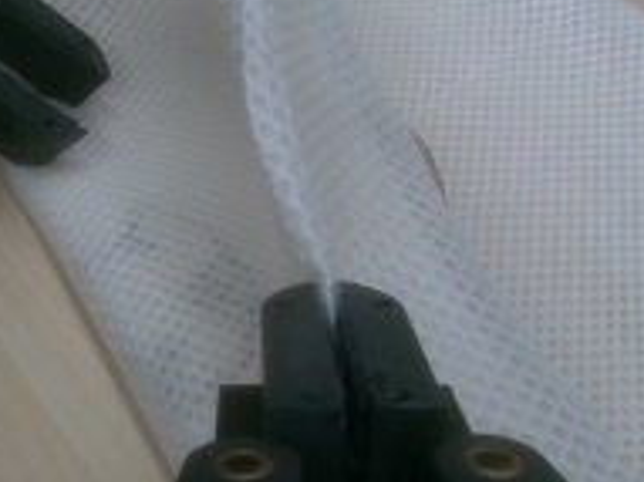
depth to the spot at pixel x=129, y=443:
180 millimeters
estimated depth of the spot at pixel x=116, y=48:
246 millimeters
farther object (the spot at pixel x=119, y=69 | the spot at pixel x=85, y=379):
the spot at pixel x=119, y=69
